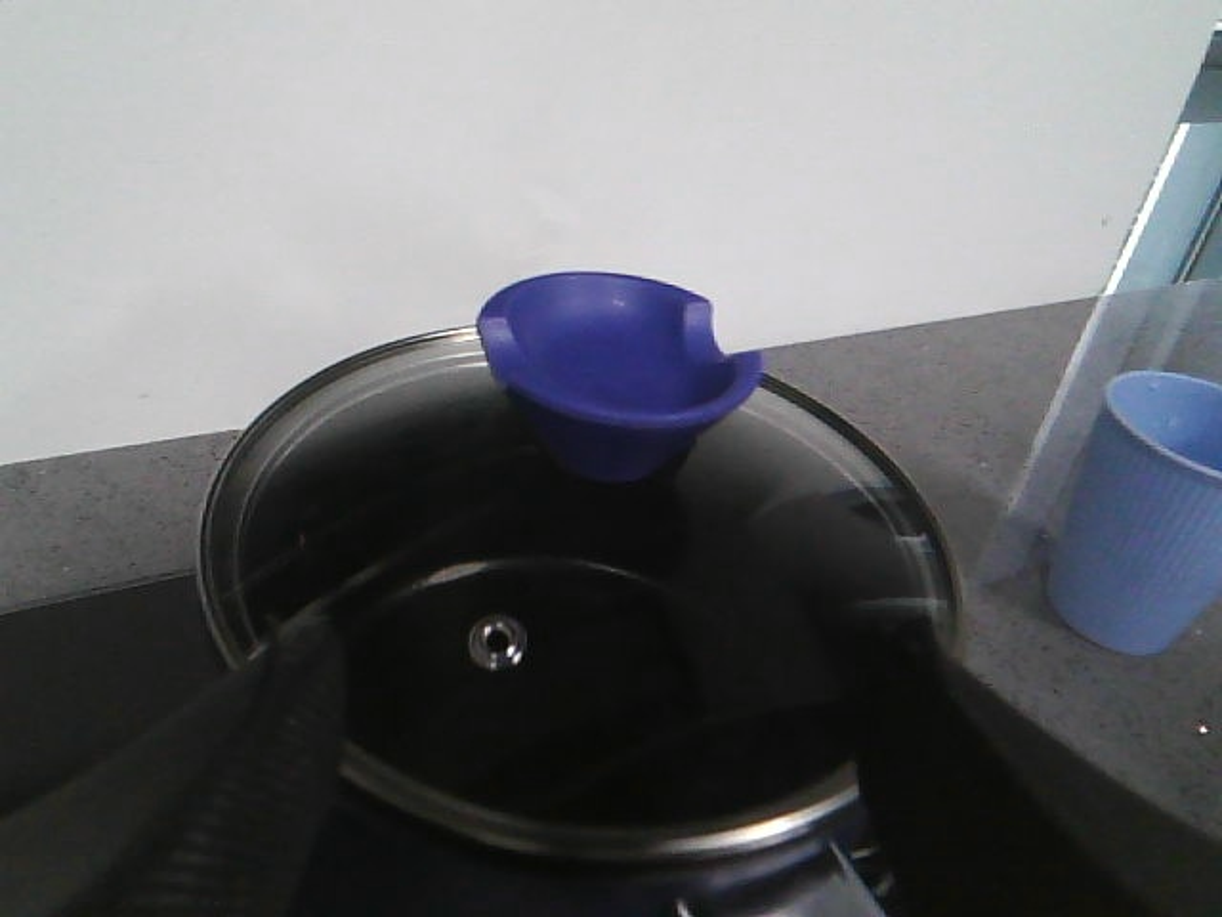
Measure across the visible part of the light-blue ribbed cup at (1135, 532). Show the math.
Real size ≈ 12.0 cm
Endpoints: (1135, 373), (1135, 654)
Size in pixels = 654 - 373 = 281 px
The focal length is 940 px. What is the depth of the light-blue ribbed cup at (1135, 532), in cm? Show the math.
Distance from the camera = focal length × real size / size in pixels = 940 × 12.0 / 281 = 40.1 cm
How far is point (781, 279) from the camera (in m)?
0.57
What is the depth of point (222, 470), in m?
0.21
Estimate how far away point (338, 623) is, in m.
0.10
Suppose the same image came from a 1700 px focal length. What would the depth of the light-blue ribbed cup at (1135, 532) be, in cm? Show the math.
Distance from the camera = focal length × real size / size in pixels = 1700 × 12.0 / 281 = 72.6 cm
